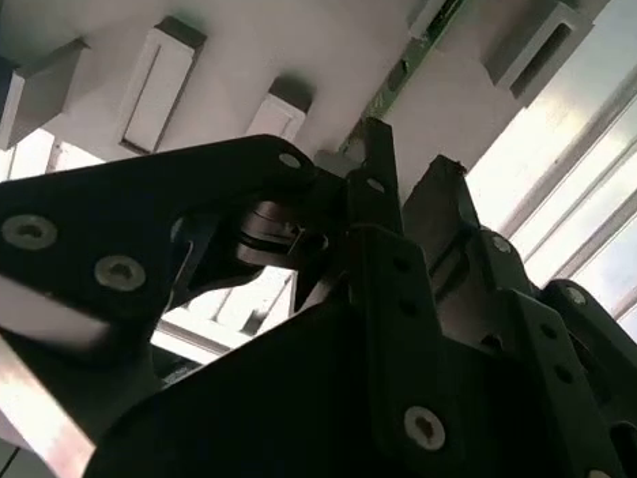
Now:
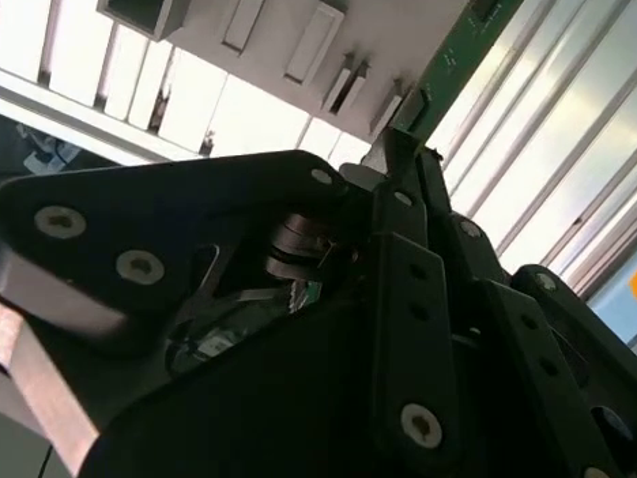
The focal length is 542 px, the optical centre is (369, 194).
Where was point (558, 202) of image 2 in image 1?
hidden
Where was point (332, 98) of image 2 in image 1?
hidden
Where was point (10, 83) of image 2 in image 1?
out of view
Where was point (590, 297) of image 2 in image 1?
hidden
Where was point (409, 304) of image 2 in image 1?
on the gripper
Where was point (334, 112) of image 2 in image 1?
hidden
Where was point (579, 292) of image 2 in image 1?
hidden
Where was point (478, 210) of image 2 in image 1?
hidden
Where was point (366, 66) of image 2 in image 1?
hidden
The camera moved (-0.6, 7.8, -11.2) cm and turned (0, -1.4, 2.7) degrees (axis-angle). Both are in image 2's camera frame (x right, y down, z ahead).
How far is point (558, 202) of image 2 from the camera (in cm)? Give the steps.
In image 1: hidden, so can't triangulate
Estimated depth ≈ 40.6 cm
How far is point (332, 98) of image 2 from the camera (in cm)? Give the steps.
In image 1: hidden, so can't triangulate
Estimated depth ≈ 33.9 cm
